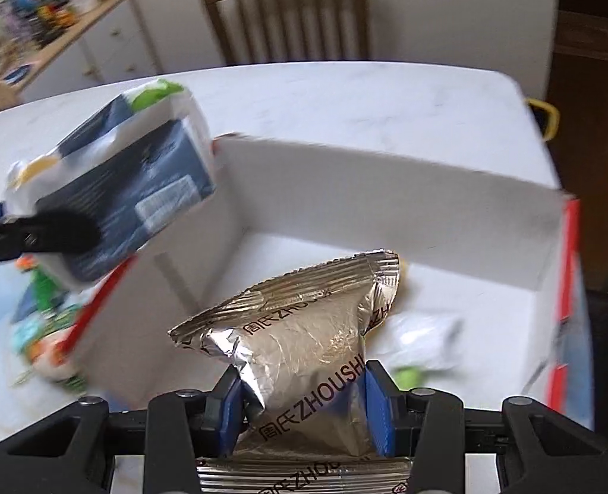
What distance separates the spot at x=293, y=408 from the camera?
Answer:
12.3 centimeters
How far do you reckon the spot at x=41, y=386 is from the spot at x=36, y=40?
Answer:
114.0 centimeters
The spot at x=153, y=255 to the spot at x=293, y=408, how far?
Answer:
22.3 centimeters
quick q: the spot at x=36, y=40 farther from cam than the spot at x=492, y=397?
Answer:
Yes
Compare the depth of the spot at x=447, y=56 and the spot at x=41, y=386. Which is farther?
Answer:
The spot at x=447, y=56
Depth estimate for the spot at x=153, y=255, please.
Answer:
31.3 centimeters
